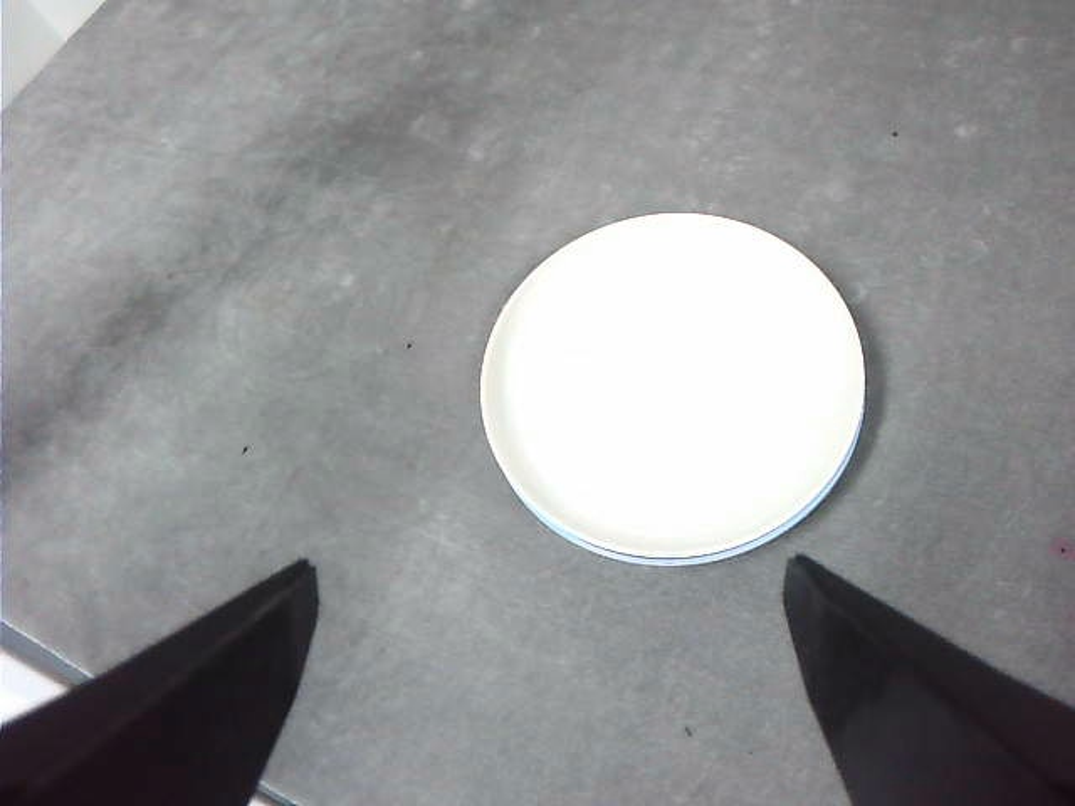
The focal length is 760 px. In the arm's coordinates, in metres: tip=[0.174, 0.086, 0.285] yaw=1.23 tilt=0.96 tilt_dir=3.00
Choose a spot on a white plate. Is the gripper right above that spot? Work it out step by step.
White plate: pixel (674, 376)
Spot straight below the gripper: (708, 776)
Error right in the picture: about 0.003 m
Error up in the picture: about 0.205 m
Picture right, in the arm's axes = (cos(yaw), sin(yaw)) = (cos(1.23), sin(1.23)) = (0.334, 0.942)
Picture up, in the arm's axes = (-sin(yaw), cos(yaw)) = (-0.942, 0.334)
Move = error right * picture right + error up * picture up = 0.003 * (0.334, 0.942) + 0.205 * (-0.942, 0.334) = (-0.192, 0.071) m
New position = tip + move = (0.174, 0.086) + (-0.192, 0.071) = (-0.018, 0.157) m
Length of the move = sqrt((-0.192)^2 + 0.071^2) = 0.205 m
Lined up (within 0.02 m)? 0.205 >= 0.02, so no
